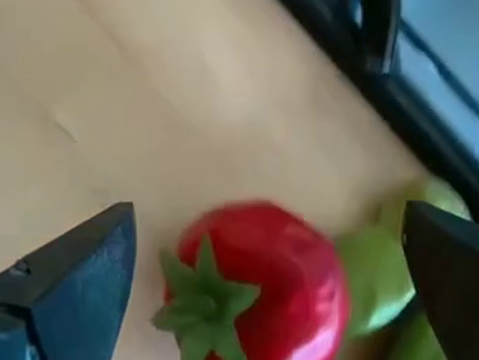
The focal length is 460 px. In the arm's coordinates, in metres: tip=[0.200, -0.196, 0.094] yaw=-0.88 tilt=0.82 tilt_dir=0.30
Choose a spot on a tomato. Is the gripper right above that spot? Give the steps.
Tomato: pixel (253, 299)
Going straight down, the gripper lands at: (185, 260)
Error right in the picture ≈ 0.019 m
Error up in the picture ≈ -0.013 m
Picture right, in the arm's axes = (cos(yaw), sin(yaw)) = (cos(-0.88), sin(-0.88)) = (0.637, -0.771)
Picture up, in the arm's axes = (-sin(yaw), cos(yaw)) = (0.771, 0.637)
Move = error right × picture right + error up × picture up = 0.019 × (0.637, -0.771) + (-0.013) × (0.771, 0.637) = (0.002, -0.023) m
Goal = tip + move = (0.200, -0.196) + (0.002, -0.023) = (0.202, -0.219) m
Length of the move = √(0.002² + (-0.023)²) = 0.023 m
Lined up (within 0.02 m)? 0.023 ≥ 0.02, so no
